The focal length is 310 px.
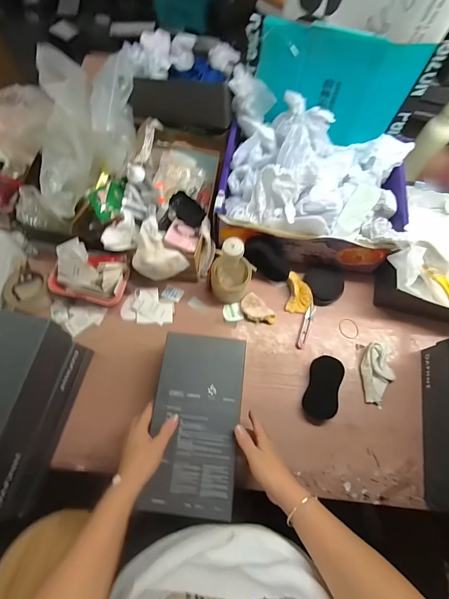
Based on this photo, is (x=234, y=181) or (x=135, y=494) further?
(x=234, y=181)

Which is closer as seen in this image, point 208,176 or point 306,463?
point 306,463

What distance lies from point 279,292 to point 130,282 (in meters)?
0.345

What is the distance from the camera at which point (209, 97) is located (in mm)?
893

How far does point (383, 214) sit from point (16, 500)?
864 mm

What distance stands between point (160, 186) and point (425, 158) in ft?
2.115

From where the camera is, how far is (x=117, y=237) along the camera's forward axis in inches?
24.06

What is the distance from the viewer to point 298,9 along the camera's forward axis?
20.69 inches

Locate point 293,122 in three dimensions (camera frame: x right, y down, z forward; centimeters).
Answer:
(14.7, -37.6, 64.9)

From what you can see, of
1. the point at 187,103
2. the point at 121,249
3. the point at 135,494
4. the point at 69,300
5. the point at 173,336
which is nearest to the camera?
the point at 135,494

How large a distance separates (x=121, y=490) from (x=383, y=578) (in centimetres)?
32.9

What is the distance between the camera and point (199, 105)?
35.48 inches

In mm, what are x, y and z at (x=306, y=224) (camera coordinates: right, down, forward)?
(163, -150, 611)

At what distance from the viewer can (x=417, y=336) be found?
703mm

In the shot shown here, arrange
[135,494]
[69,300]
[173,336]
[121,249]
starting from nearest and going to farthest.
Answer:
[135,494], [173,336], [121,249], [69,300]

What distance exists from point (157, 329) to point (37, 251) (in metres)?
0.365

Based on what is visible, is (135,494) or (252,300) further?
(252,300)

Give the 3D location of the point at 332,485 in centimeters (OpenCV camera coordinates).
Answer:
(20.6, 35.4, 58.3)

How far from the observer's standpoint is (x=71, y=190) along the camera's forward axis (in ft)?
2.024

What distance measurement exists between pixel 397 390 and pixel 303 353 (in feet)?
0.673

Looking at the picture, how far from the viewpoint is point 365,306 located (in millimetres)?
720

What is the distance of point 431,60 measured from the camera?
0.552 metres

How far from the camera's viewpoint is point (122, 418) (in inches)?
24.58
